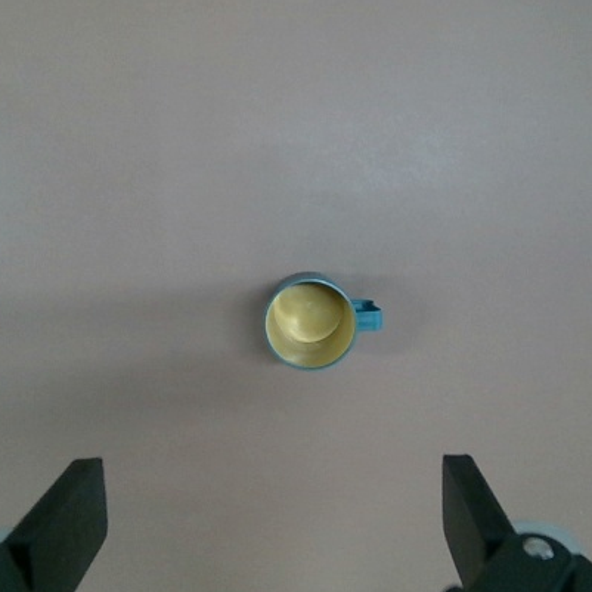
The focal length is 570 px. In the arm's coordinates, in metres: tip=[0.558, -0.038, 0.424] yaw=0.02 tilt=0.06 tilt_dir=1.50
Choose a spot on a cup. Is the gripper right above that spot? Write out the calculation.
Cup: at (313, 322)
Where the gripper would land: (296, 292)
Offset right in the picture ≈ 0.017 m
Offset up in the picture ≈ -0.031 m
Picture right, in the arm's axes = (cos(yaw), sin(yaw)) = (cos(0.02), sin(0.02)) = (1.000, 0.020)
Picture up, in the arm's axes = (-sin(yaw), cos(yaw)) = (-0.020, 1.000)
Move = offset right * picture right + offset up * picture up = 0.017 * (1.000, 0.020) + (-0.031) * (-0.020, 1.000) = (0.018, -0.031) m
New position = tip + move = (0.558, -0.038) + (0.018, -0.031) = (0.576, -0.069) m
Distance to move = sqrt(0.018^2 + (-0.031)^2) = 0.036 m
Lined up (within 0.02 m)? 0.036 >= 0.02, so no
